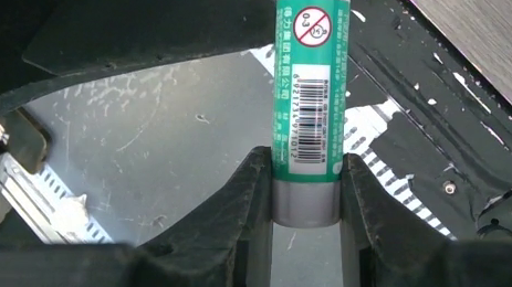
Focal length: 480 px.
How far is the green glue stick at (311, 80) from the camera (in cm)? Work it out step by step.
True span ≈ 1.8 cm
Edges: (275, 79), (345, 81)
Apparent span = √((345 - 275)² + (81 - 79)²) = 70 px
Distance = focal length × true span / apparent span = 480 × 1.8 / 70 = 12.3 cm
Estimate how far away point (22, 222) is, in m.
0.644
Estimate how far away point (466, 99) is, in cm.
36.4
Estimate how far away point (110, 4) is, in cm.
13.8
